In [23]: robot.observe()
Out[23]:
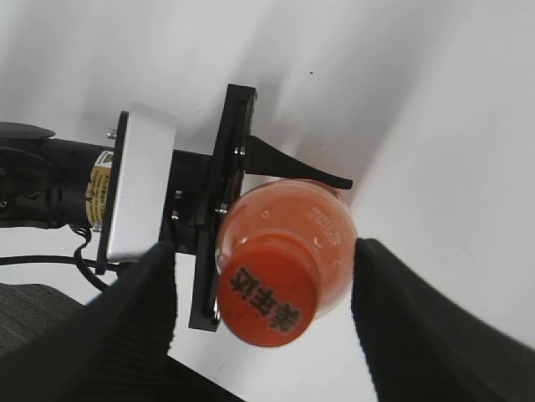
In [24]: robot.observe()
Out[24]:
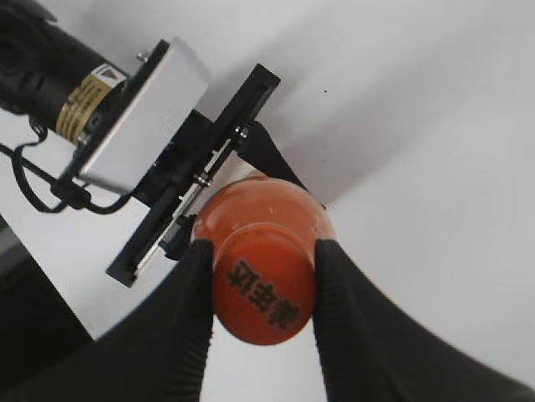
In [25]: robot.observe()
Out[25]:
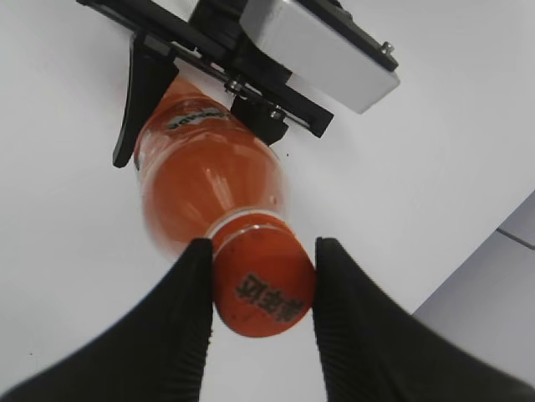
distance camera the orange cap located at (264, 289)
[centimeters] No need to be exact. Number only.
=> 11
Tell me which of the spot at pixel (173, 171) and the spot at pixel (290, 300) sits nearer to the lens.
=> spot at pixel (290, 300)
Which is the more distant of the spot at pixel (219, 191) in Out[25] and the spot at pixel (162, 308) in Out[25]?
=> spot at pixel (219, 191) in Out[25]
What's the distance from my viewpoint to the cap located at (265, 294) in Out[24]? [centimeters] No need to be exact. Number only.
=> 11
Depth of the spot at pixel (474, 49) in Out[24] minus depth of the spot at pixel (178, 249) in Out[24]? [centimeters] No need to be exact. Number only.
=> 9
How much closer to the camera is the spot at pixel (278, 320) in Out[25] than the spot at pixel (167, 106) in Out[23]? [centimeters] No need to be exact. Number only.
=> 26
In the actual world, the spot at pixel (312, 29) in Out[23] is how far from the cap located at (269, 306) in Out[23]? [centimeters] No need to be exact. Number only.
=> 28
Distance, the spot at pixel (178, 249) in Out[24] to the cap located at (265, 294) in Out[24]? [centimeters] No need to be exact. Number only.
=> 15
